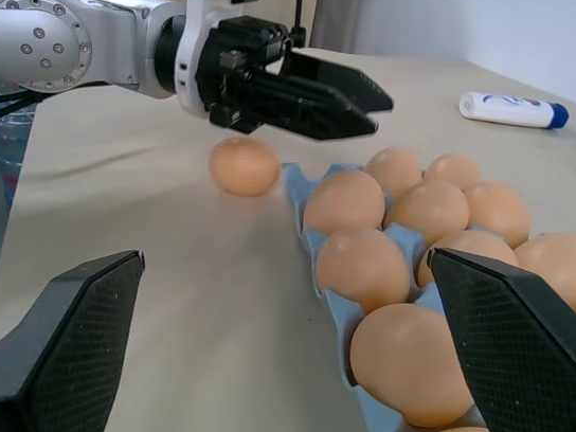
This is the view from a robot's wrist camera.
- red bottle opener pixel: red bottle opener not visible
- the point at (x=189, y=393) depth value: 0.169 m
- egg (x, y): (x=244, y=166)
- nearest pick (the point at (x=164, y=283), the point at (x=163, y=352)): the point at (x=163, y=352)
